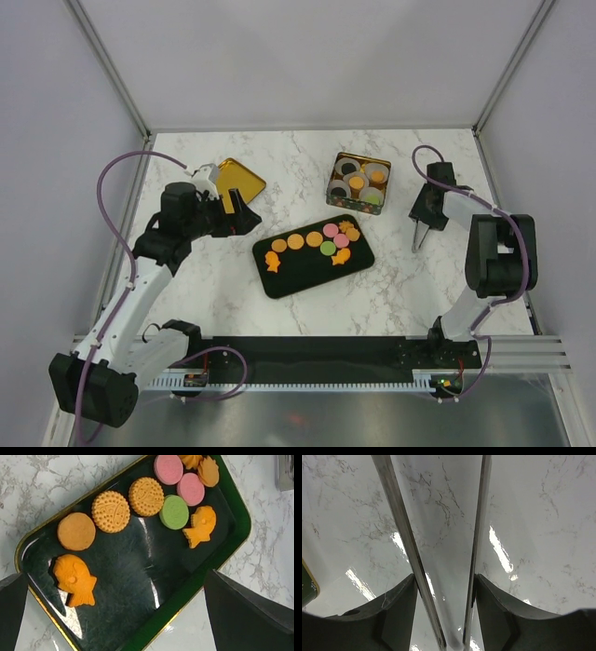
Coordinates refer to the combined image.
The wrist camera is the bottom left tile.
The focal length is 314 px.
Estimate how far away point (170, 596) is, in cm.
40.3
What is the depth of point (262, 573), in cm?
50.1
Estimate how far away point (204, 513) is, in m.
0.419
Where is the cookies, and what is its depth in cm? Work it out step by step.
Position in the image: (145, 499)
Opposite edges: (146, 476), (146, 516)
Apparent size = 516 - 476 = 40 px
Actual size ≈ 4.8 cm
Distance = focal length · actual size / apparent size = 314 · 4.8 / 40 = 37.7 cm
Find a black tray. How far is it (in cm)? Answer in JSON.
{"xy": [136, 587], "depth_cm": 38.0}
